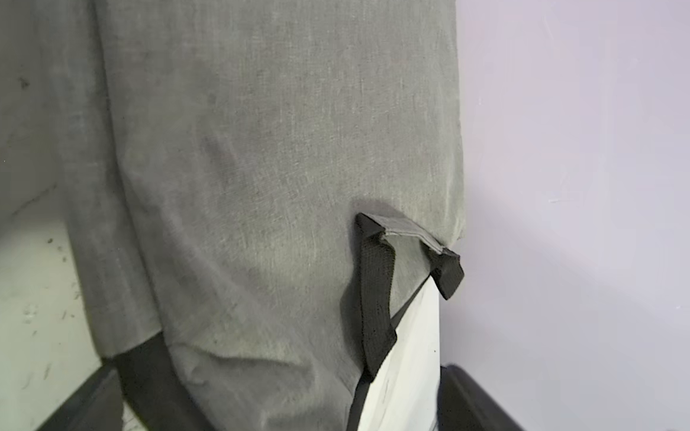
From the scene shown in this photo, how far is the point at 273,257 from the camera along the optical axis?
0.15m

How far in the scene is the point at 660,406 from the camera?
56.8 centimetres

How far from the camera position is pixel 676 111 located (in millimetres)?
472

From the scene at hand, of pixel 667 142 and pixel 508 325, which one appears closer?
pixel 667 142

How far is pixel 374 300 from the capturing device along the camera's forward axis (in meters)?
0.22

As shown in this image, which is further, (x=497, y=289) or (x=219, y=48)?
(x=497, y=289)

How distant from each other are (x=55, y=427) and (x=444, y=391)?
83mm

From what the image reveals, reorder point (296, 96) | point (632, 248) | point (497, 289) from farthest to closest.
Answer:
point (497, 289), point (632, 248), point (296, 96)

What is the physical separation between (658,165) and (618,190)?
44mm

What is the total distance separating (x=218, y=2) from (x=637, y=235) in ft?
1.84

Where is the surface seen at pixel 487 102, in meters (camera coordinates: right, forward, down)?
(0.184, 0.543, -0.142)

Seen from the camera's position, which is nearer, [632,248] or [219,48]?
[219,48]

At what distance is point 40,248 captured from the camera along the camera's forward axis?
0.376 ft

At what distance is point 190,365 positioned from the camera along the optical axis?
0.11 meters

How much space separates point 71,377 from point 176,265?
0.209 feet

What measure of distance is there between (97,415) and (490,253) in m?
0.58

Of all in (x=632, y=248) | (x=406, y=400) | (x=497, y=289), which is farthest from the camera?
(x=497, y=289)

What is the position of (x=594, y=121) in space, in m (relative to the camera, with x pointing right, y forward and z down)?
(0.287, 0.503, -0.107)

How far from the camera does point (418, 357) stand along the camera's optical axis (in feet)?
1.62

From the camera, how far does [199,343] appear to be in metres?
0.12

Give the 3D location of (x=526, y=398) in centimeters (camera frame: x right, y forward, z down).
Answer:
(24.6, 63.5, 23.5)

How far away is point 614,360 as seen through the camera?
572mm

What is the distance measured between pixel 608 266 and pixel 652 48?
0.24 meters
